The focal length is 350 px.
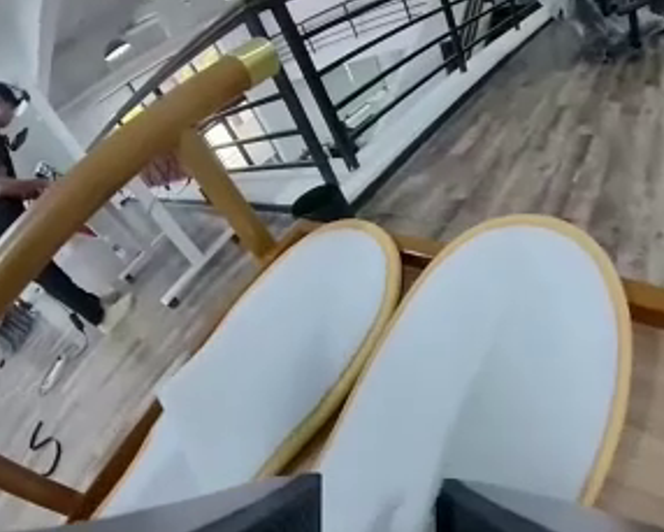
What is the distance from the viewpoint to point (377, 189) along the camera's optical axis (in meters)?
1.738

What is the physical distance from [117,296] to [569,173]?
8.885 ft

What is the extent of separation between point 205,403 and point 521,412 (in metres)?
0.178

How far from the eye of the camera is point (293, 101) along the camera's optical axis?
4.782ft

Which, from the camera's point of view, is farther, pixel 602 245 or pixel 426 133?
pixel 426 133

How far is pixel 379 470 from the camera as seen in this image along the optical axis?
0.120 m

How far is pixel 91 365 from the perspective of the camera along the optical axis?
1.806 meters

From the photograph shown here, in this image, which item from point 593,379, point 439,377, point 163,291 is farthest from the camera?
point 163,291

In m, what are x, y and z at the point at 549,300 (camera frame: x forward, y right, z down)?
(0.132, 0.092, 0.013)

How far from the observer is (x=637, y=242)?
83.9cm

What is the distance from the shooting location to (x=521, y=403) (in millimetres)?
112

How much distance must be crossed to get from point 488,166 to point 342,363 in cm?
157.4

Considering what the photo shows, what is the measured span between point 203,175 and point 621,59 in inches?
117.99

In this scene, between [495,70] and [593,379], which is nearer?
[593,379]

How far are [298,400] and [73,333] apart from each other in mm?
2810

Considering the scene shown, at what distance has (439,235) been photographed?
1274 millimetres

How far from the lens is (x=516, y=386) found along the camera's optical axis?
117 millimetres

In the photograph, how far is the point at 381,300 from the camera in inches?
7.24

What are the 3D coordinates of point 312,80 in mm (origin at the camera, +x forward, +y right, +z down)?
(1507, -100, -830)

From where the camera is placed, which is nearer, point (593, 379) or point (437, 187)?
point (593, 379)

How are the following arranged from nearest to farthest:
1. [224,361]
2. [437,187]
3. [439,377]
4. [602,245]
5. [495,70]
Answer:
[439,377], [224,361], [602,245], [437,187], [495,70]

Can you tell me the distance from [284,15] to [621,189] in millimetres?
1487

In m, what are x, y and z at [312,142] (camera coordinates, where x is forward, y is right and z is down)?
(1.574, -0.095, -0.557)
